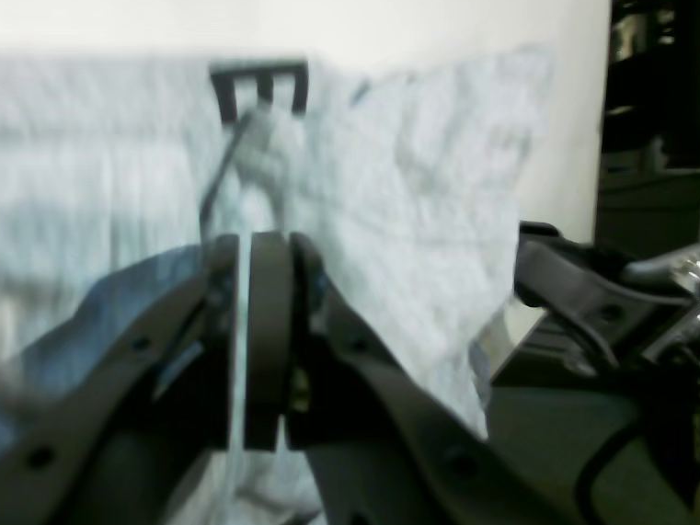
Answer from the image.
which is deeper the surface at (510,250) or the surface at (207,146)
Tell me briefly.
That's the surface at (510,250).
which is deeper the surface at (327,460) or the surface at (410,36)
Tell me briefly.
That's the surface at (410,36).
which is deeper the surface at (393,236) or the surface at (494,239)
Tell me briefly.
That's the surface at (494,239).
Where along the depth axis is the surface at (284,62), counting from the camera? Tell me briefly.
6.6 inches or so.
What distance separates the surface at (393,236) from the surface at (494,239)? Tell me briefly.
~2.6 inches
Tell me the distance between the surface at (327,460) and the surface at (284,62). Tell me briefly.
About 5.1 inches.
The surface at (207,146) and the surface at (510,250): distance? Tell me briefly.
Around 6.6 inches.
